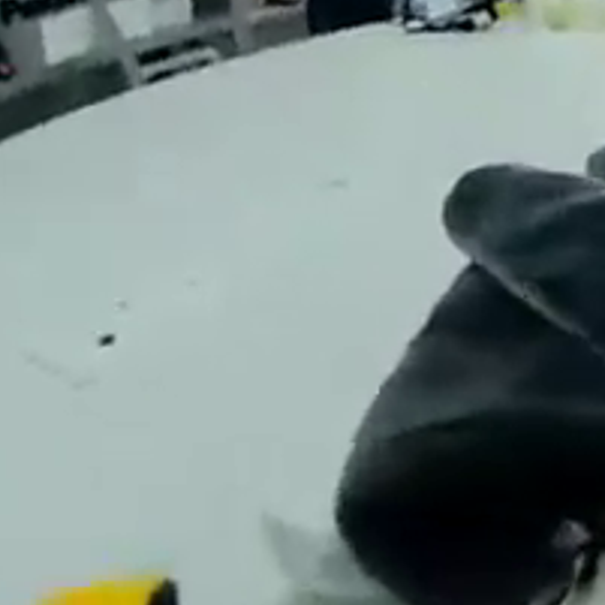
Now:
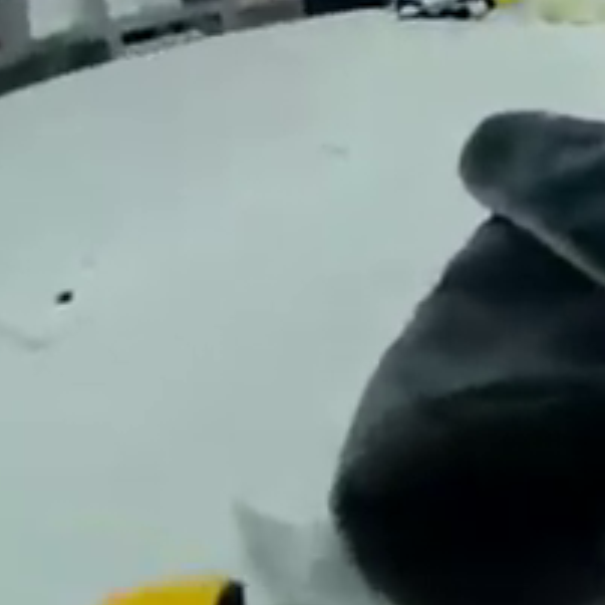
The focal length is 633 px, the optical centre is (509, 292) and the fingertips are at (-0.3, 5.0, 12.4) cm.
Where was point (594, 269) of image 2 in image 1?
[553, 313]
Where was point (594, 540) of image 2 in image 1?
[539, 541]
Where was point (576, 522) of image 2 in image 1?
[528, 525]
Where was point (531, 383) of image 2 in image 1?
[493, 417]
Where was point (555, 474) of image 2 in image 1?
[503, 486]
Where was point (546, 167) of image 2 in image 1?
[515, 218]
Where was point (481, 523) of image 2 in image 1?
[447, 524]
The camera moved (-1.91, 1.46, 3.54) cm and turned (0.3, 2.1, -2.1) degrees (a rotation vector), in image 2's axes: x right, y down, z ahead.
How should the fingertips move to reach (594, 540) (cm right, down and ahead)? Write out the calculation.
Match in image 1: (539, 541)
Lens distortion: large, but it mostly cancels out here
With the camera's turn undone = (539, 541) rotated by (-0.3, -2.1, 2.1) degrees = (507, 545)
Shift in x = 507 - 594 = -87 px
Pixels from centre = 507 - 509 = -2 px
Depth = (focal length · move right - pixels from centre · move ahead) / shift = (633 · (-1.91) - (-2) · 3.54) / (-87) = (-1209.03 - (-7.08)) / (-87) = -1201.95 / (-87) = 13.8 cm
Right of the camera ≈ 2.0 cm
Down from the camera ≈ 5.7 cm
From the fingertips = (right, down, depth) - fingertips = (2.0, 5.7, 13.8) - (-0.3, 5.0, 12.4) = (2.3, 0.7, 1.4) cm
Between the fingers? maybe
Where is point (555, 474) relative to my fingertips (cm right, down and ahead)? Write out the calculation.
Match in image 1: (503, 486)
Lens distortion: small
With the camera's turn undone = (503, 486) rotated by (-0.3, -2.1, 2.1) degrees = (473, 489)
Shift in x = 473 - 555 = -82 px
Pixels from centre = 473 - 509 = -36 px
Depth = (focal length · move right - pixels from centre · move ahead) / shift = (633 · (-1.91) - (-36) · 3.54) / (-82) = (-1209.03 - (-127.44)) / (-82) = -1081.59 / (-82) = 13.2 cm
Right of the camera = (x - centre x) · depth / focal length = (555 - 509) · 13.2 / 633 = 1.0 cm
Down from the camera = (y - centre y) · depth / focal length = (474 - 292) · 13.2 / 633 = 3.8 cm
From the fingertips = (right, down, depth) - fingertips = (1.0, 3.8, 13.2) - (-0.3, 5.0, 12.4) = (1.3, -1.2, 0.8) cm
Between the fingers? maybe
